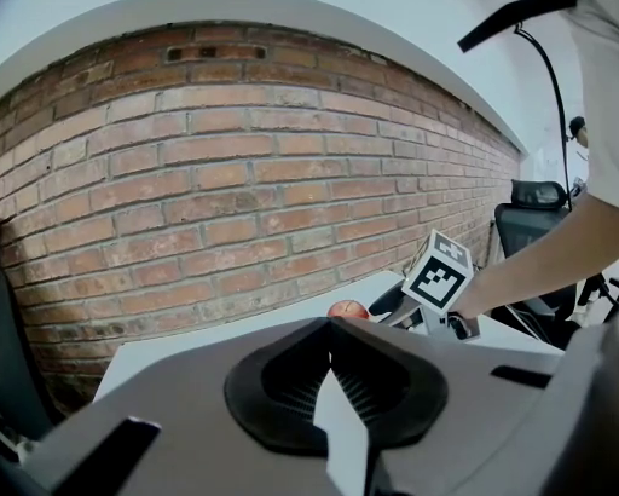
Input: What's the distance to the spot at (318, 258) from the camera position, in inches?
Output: 18.8
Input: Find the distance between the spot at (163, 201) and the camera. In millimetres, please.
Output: 314
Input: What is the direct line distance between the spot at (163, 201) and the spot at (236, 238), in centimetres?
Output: 16.9
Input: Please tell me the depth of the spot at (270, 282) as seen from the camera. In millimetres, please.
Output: 442
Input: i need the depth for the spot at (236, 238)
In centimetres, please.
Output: 38.9
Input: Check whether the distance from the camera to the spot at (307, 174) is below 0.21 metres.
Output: No
